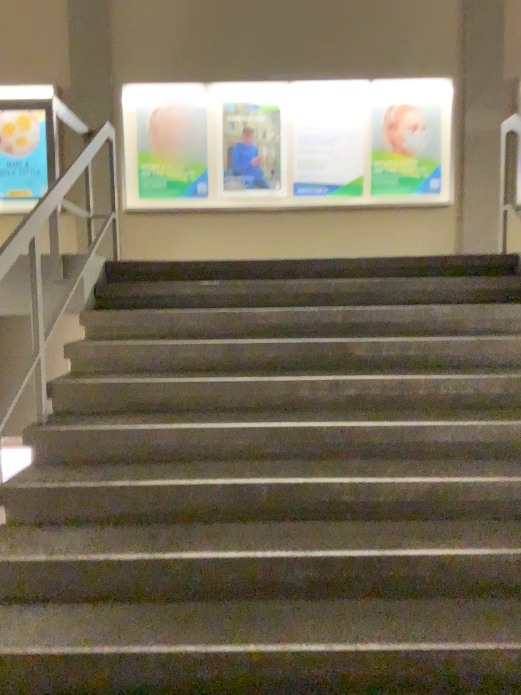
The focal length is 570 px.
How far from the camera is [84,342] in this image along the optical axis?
327 centimetres

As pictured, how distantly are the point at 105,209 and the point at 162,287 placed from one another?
0.66 metres

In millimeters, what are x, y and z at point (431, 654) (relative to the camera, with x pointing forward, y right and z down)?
(1767, 530, 967)

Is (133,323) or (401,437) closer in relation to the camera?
(401,437)

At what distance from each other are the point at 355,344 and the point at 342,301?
1.91 feet

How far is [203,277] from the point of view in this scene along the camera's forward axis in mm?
3727

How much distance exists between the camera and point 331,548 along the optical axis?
2.08 meters

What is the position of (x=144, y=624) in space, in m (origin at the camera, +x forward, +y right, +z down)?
(1.88, -0.38, 0.93)

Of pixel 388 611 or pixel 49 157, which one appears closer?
pixel 388 611

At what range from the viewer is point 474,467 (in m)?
2.36

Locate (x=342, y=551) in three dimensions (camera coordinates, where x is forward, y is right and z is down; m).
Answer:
(2.06, 0.30, 0.76)

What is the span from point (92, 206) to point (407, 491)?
2.55m

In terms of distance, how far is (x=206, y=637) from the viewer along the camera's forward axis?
1.78 metres

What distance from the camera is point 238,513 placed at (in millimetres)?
2246

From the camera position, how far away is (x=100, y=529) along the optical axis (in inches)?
86.3

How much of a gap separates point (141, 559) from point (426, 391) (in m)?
1.46

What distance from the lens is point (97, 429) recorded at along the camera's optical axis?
8.27 ft

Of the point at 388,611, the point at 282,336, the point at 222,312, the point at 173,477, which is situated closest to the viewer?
the point at 388,611

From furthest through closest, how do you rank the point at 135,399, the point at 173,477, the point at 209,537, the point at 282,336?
the point at 282,336 → the point at 135,399 → the point at 173,477 → the point at 209,537

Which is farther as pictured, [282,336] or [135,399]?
[282,336]

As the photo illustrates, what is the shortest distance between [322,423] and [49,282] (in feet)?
5.91

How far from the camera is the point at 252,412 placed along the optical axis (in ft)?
9.04

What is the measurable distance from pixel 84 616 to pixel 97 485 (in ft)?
1.58
